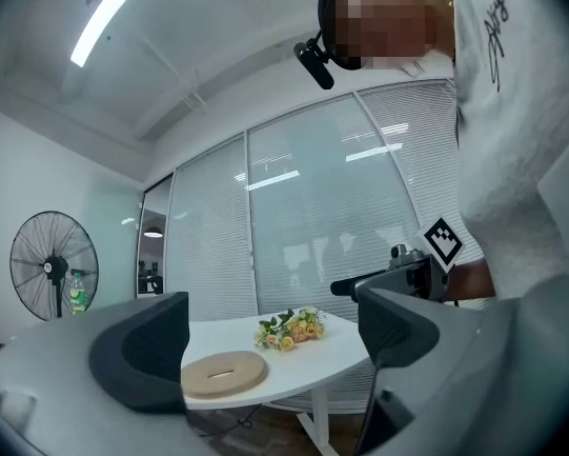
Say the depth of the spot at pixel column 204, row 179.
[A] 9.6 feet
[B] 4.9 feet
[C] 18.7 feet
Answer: B
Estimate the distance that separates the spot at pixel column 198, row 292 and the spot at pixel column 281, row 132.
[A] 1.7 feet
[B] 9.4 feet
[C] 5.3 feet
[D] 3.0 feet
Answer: C
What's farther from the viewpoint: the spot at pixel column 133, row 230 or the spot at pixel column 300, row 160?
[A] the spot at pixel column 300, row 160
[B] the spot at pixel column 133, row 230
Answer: B
